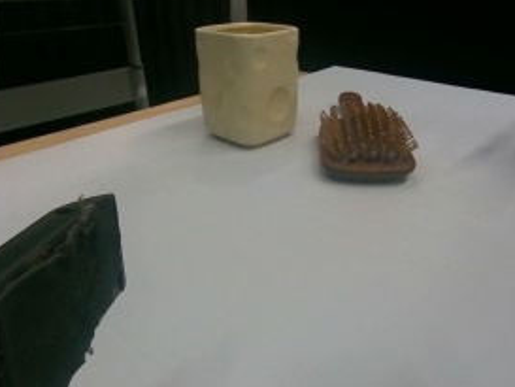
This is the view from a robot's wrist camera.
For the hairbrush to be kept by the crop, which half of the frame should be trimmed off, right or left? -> left
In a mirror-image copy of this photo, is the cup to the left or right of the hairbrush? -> right
